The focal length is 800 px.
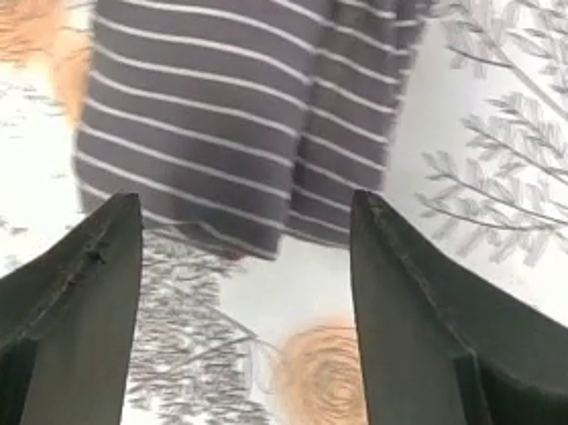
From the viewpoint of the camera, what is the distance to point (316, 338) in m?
0.220

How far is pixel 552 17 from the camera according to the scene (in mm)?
178

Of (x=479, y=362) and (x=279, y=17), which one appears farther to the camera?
(x=279, y=17)

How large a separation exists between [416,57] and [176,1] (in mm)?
60

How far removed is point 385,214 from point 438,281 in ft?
0.101

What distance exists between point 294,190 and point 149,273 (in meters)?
0.062

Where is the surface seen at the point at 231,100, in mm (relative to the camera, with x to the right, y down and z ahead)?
(-11, -24, 171)

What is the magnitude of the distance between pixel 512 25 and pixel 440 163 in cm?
3.7

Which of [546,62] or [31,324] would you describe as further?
[546,62]

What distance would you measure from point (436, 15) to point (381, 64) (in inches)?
0.81

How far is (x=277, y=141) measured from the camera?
0.175 m

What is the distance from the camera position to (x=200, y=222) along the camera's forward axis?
0.177 m

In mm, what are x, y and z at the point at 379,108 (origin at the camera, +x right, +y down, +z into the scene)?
(22, -24, 183)

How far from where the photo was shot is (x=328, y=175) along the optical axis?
0.621 ft

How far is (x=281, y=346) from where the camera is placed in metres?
0.224

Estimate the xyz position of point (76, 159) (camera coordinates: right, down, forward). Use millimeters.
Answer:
(-49, -13, 188)

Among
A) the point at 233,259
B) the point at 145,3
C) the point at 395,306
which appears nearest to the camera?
the point at 395,306

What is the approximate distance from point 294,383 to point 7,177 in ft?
0.340

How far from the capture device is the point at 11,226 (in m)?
0.243

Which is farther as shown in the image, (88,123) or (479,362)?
(88,123)

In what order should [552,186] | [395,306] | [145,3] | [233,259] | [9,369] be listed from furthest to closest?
[233,259]
[552,186]
[145,3]
[395,306]
[9,369]

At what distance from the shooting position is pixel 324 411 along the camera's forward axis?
226 millimetres

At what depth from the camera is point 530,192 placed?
0.191 metres
